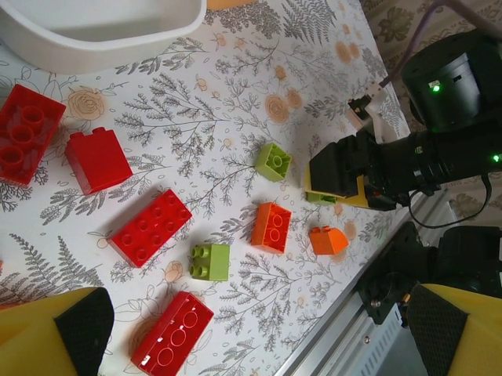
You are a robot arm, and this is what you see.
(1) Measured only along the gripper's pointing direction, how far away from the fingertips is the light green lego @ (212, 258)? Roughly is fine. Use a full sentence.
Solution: The approach-axis offset between the TCP and the light green lego @ (212, 258) is 14 cm.
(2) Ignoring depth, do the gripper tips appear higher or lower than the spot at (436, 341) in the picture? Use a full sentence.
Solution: The gripper tips are higher in the picture.
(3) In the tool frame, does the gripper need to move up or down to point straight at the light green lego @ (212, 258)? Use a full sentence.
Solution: In the gripper's own frame, pointing straight at the light green lego @ (212, 258) requires the gripper to move down.
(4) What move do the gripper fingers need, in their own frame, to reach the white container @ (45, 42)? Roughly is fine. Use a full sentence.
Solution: Your fingertips get to the white container if you move the hand 13 cm to the left, 7 cm up and 14 cm forward.
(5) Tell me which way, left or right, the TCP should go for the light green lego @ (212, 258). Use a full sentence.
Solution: Horizontally, the light green lego @ (212, 258) is offset from the gripper to the left.
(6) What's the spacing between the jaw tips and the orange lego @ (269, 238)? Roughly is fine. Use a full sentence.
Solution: The gap between the jaw tips and the orange lego @ (269, 238) is about 23 cm.
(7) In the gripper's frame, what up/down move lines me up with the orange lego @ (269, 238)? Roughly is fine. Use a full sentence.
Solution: The gripper's vertical error to the orange lego @ (269, 238), expressed in its own frame, is 11 cm down.
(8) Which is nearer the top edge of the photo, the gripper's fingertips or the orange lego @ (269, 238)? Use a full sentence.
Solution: The orange lego @ (269, 238) is closer to the top edge than the gripper's fingertips.
